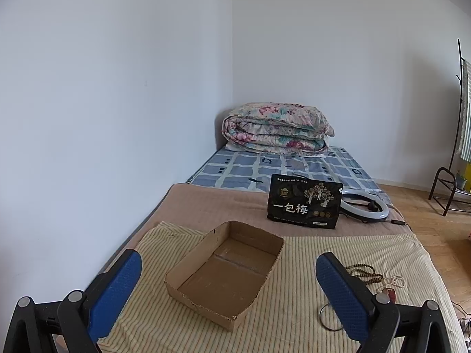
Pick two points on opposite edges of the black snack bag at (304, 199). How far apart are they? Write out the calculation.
Real span ≈ 15.0 cm
Edges: (300, 225), (308, 178)
Span in pixels = sqrt((308 - 300)^2 + (225 - 178)^2) = 48 px
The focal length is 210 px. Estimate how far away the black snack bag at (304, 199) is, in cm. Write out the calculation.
Distance from the camera = focal length * real span / span in pixels = 210 * 15.0 / 48 = 65.6 cm
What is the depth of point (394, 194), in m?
1.510
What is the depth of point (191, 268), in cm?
46.0
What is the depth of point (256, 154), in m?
1.344
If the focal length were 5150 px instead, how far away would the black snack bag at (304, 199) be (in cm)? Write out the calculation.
Distance from the camera = focal length * real span / span in pixels = 5150 * 15.0 / 48 = 1609.4 cm
